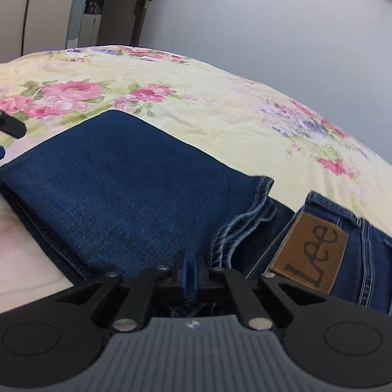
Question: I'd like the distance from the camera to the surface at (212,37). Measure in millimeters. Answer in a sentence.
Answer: From the lens, the surface at (212,37) is about 1787 mm away.

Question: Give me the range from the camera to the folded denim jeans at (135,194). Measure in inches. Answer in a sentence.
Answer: The folded denim jeans at (135,194) is at a depth of 7.8 in.

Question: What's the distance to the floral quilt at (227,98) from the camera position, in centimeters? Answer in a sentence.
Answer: The estimated depth of the floral quilt at (227,98) from the camera is 56.1 cm.

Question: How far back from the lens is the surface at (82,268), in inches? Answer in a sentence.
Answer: The estimated depth of the surface at (82,268) from the camera is 5.7 in.

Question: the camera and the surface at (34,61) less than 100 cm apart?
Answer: Yes

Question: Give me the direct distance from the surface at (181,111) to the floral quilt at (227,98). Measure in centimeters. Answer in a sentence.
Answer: Measured point to point, the surface at (181,111) and the floral quilt at (227,98) are 21.0 cm apart.

